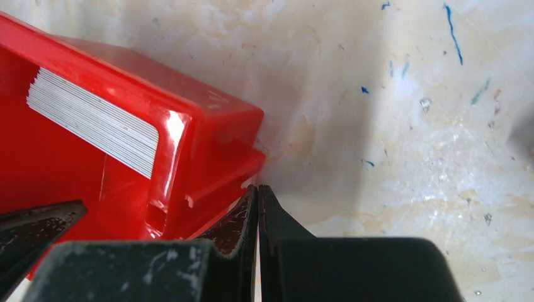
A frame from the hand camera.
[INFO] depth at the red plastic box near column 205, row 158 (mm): 98
